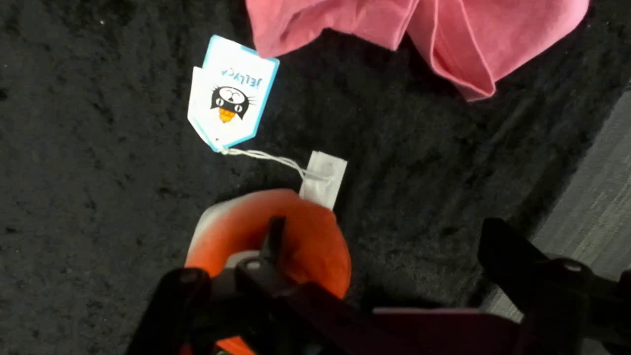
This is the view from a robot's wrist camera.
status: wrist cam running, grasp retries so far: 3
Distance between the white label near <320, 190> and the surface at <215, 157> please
6.2 centimetres

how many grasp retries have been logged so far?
There have been 3 grasp retries so far.

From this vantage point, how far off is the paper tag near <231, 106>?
18.8 centimetres

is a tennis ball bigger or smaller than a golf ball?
A tennis ball is bigger than a golf ball.

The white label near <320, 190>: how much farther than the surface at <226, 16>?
4.2 centimetres

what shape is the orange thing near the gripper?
It's rounded, with a curved outer edge.

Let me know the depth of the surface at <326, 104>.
19.2 centimetres

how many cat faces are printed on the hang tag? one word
One

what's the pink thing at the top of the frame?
It looks like a piece of pink cloth with folds in it.

